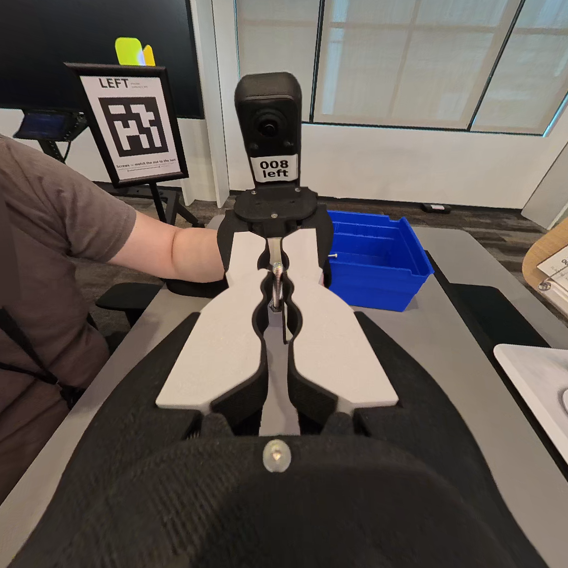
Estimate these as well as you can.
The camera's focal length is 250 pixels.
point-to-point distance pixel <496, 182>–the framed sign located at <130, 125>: 3.429 metres
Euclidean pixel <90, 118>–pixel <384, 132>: 2.600 metres
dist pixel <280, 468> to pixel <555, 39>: 3.623 metres
